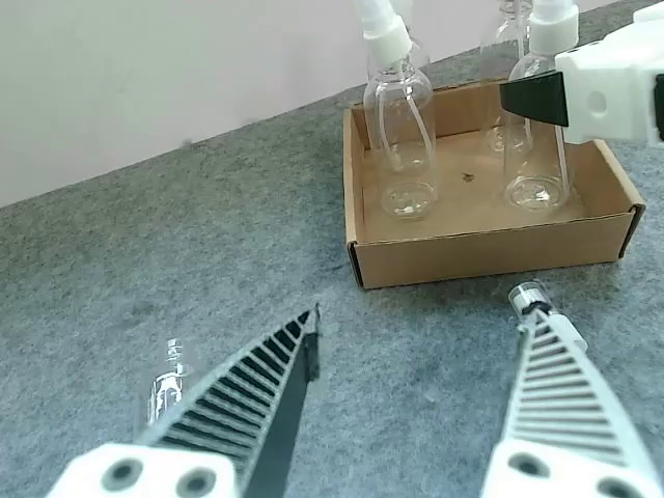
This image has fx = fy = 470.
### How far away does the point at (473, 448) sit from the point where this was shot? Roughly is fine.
21 centimetres

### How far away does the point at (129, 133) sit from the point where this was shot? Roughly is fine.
44 centimetres

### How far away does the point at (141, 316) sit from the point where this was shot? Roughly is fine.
31 centimetres

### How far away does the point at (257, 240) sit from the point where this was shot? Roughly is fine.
34 centimetres

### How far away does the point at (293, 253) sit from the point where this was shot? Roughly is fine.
32 centimetres

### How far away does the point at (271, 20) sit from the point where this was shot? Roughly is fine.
41 centimetres

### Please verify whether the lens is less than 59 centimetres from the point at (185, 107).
yes

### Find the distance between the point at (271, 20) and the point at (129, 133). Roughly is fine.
17 centimetres

